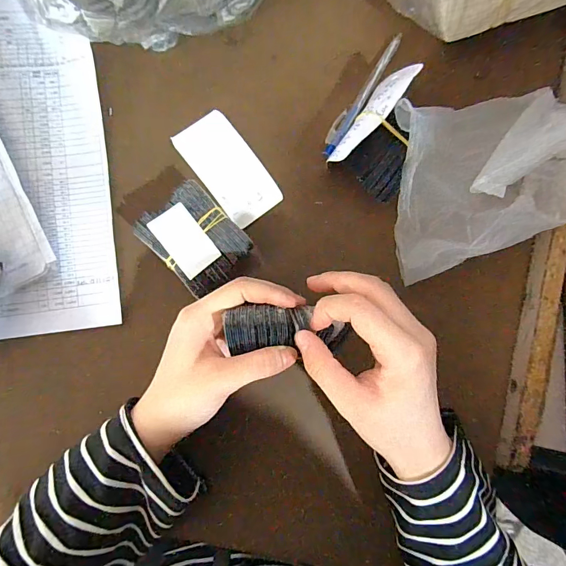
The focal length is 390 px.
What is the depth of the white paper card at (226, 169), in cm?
33.9
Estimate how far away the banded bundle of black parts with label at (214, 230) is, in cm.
31.2
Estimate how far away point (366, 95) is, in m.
0.347
